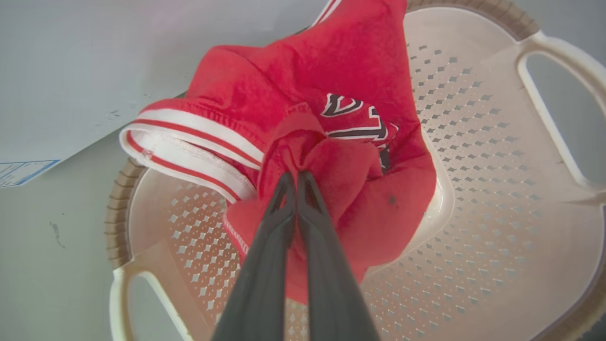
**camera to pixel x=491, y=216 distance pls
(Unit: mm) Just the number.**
238

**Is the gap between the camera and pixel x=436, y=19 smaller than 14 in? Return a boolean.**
True

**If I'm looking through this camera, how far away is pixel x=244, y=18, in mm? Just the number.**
186

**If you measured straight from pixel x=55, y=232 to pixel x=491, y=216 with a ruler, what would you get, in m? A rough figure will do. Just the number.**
0.58

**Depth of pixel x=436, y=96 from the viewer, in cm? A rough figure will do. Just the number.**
23

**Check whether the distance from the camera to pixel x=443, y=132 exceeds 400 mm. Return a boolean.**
False

